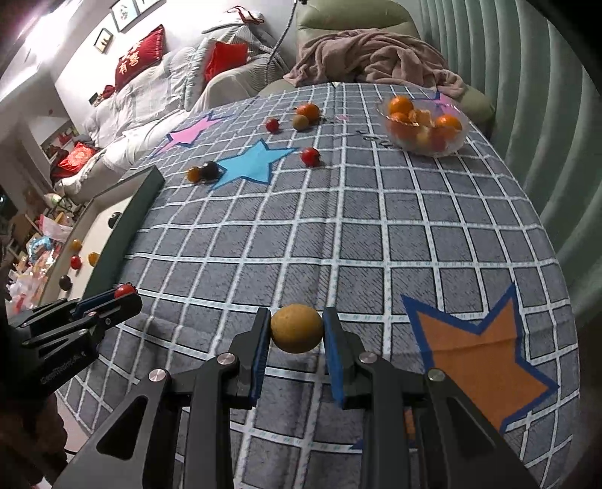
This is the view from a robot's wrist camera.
[request] What's the range from the camera to the point at (224, 322)? I need it in millimeters. Return JSON.
[reply] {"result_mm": 162}
[request] Depth estimate for the point at (247, 236), please. I need it in millimeters. Return JSON.
[reply] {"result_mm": 209}
[request] Distance between the point at (247, 236) and the point at (368, 223) please
I need it in millimeters. Return JSON.
[reply] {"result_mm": 109}
[request] Give me the range from the camera to the point at (347, 90). I need it in millimeters. Return JSON.
[reply] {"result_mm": 433}
[request] What's the distance from my viewpoint to the point at (368, 223)? I need it in millimeters. Return JSON.
[reply] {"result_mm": 189}
